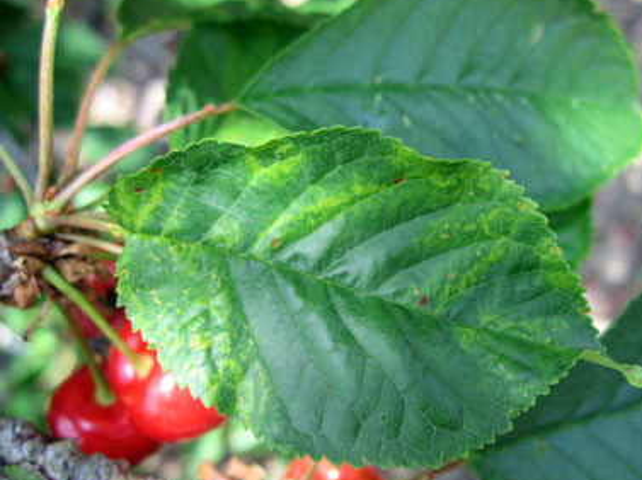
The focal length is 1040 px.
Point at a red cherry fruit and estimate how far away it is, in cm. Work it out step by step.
Location: (155, 394)
Endpoints: (113, 346), (196, 436)
Size in pixels = √((196 − 113)² + (436 − 346)²) = 122 px
Physical size ≈ 2.2 cm
Depth = focal length × physical size ÷ size in pixels = 1040 × 2.2 ÷ 122 = 18.8 cm
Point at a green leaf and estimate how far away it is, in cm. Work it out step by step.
Location: (348, 291)
Endpoints: (126, 240), (596, 346)
Size in pixels = √((596 − 126)² + (346 − 240)²) = 482 px
Physical size ≈ 7.2 cm
Depth = focal length × physical size ÷ size in pixels = 1040 × 7.2 ÷ 482 = 15.5 cm
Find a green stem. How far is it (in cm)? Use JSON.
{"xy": [48, 89], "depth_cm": 17.4}
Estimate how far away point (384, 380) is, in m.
0.15
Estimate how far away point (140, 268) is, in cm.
15.7
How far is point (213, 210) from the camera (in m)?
0.15
